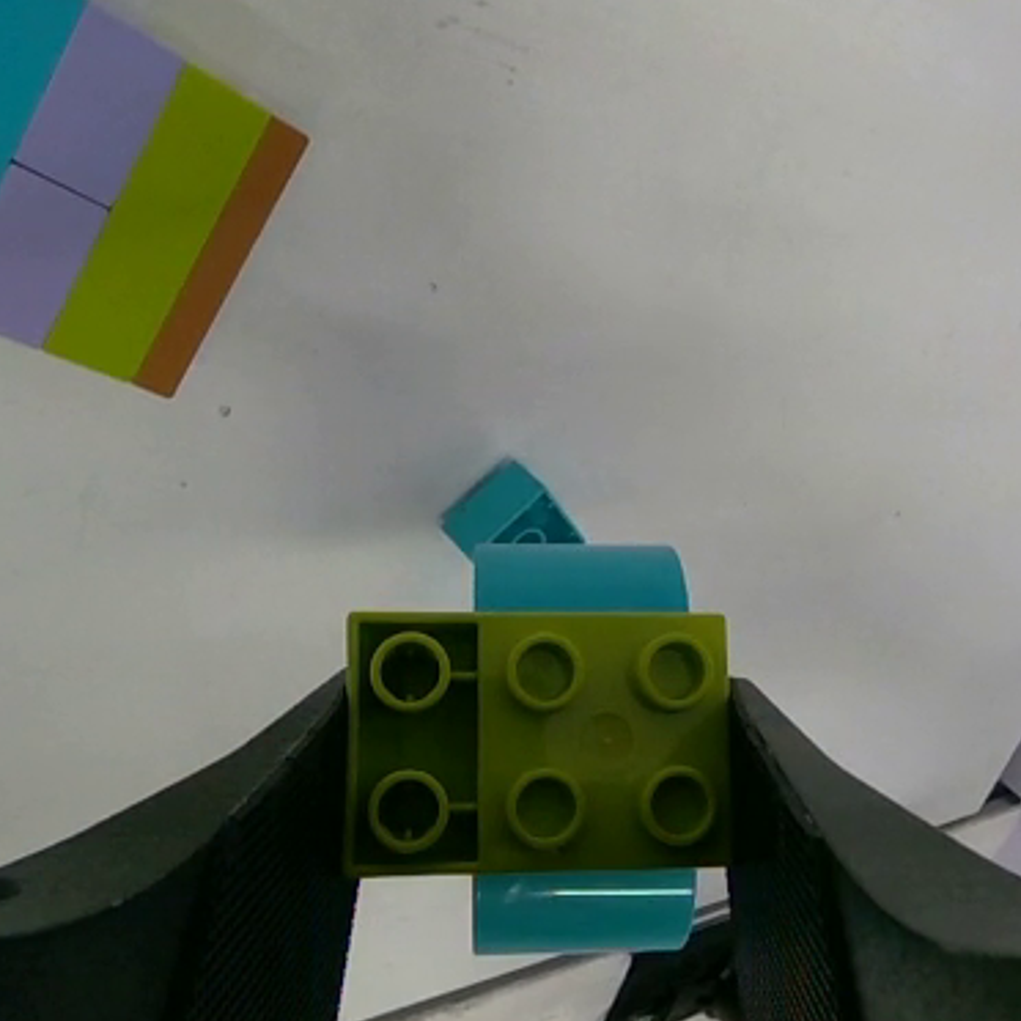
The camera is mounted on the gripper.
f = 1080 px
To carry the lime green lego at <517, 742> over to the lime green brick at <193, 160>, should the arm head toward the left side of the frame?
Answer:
Yes
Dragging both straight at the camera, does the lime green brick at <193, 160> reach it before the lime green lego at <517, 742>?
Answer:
No
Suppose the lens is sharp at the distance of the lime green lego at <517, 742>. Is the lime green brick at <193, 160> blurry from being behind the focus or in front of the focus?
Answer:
Behind the focus
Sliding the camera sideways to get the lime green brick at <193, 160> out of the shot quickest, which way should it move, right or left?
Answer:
Right
